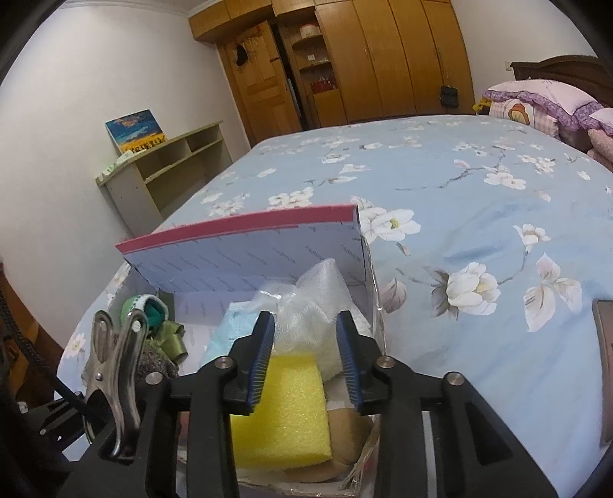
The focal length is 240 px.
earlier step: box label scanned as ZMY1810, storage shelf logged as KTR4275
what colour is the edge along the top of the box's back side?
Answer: it's a pinkish red.
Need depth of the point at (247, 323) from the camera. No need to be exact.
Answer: I'd estimate 170 millimeters.
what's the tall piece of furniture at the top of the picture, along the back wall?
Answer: a wooden wardrobe
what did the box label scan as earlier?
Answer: the box label scanned as ZMY1810.
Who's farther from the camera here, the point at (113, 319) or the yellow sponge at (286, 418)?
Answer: Looks like the point at (113, 319).
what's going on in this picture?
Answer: a black gripper is reaching toward an open box of assorted items sitting on a bed with a blue floral cover, with a shelf and wooden wardrobe in the background.
